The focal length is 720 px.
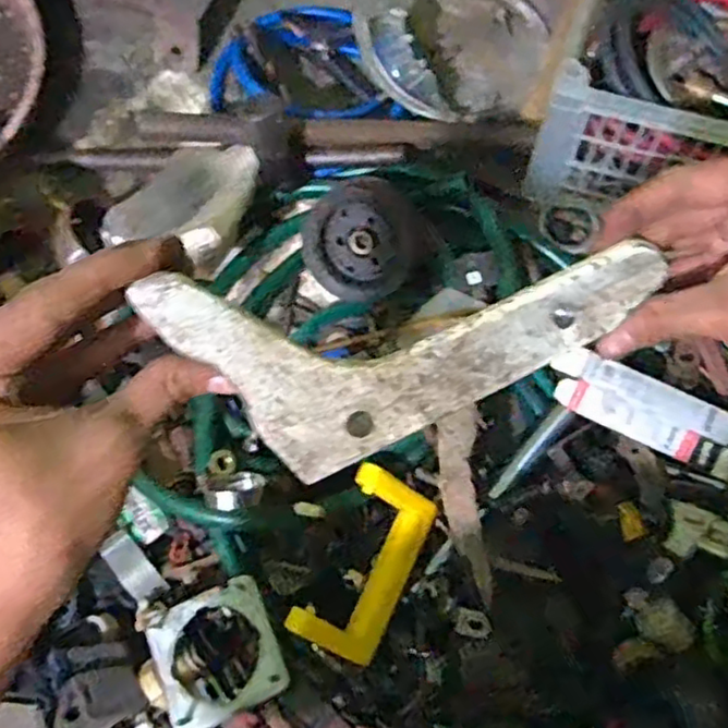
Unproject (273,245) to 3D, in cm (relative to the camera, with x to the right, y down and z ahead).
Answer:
(-8.8, -11.5, 70.2)

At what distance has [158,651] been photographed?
1.740ft

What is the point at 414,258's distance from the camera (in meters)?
0.639

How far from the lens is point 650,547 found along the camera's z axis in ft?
1.846

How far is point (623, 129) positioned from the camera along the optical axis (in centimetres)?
59.8

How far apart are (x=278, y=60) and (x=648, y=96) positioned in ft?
1.206

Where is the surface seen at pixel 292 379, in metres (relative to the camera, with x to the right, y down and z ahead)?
(-0.027, 0.006, 0.270)

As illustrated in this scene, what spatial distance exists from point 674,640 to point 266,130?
0.518 meters

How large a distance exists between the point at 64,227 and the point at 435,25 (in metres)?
0.432

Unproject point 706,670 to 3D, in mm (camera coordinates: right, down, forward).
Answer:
(245, 219, 517)

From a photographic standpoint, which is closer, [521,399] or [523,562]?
[523,562]

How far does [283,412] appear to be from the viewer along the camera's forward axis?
0.273 m

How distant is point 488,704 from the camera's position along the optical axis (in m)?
0.541

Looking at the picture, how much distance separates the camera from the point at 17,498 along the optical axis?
0.737 feet

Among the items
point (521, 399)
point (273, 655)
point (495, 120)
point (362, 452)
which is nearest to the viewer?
point (362, 452)

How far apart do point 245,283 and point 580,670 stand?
0.436 m

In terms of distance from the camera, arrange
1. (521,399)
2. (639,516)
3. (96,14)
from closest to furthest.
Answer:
(639,516) < (521,399) < (96,14)

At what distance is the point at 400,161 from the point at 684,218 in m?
0.388

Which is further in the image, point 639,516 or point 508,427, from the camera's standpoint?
point 508,427

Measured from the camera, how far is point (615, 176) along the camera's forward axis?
637 mm

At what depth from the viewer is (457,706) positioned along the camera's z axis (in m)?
0.539

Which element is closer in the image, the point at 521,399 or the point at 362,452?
the point at 362,452

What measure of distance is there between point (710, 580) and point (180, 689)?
397 millimetres
